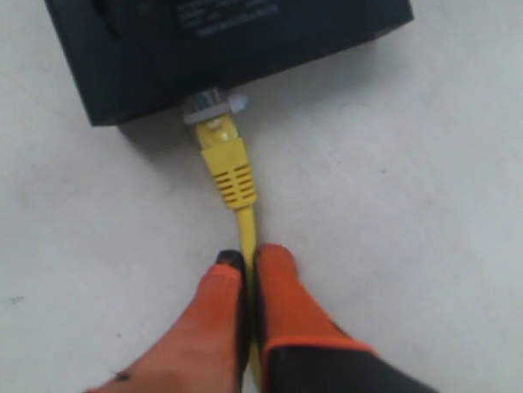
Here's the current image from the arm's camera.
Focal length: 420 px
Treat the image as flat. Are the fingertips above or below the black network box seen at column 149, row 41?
below
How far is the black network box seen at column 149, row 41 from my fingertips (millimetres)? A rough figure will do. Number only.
70
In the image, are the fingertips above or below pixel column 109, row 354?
above
